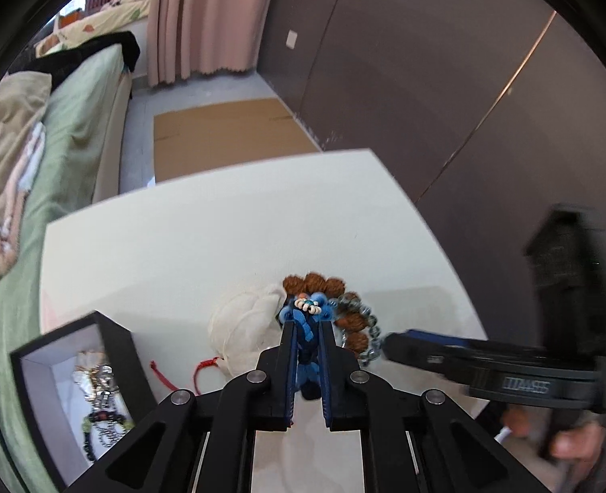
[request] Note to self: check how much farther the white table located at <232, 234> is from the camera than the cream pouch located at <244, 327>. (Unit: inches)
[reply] 2.4in
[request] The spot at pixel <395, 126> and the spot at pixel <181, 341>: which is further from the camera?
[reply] the spot at pixel <395, 126>
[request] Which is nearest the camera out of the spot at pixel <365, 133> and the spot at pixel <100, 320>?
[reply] the spot at pixel <100, 320>
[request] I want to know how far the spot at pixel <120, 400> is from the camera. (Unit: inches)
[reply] 3.4in
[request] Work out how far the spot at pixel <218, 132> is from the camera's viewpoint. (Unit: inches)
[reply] 38.1in
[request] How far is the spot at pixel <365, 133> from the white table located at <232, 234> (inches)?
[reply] 28.9in
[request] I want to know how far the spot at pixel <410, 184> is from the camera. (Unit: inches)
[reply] 26.8in
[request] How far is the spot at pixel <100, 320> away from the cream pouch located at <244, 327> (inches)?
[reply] 3.9in
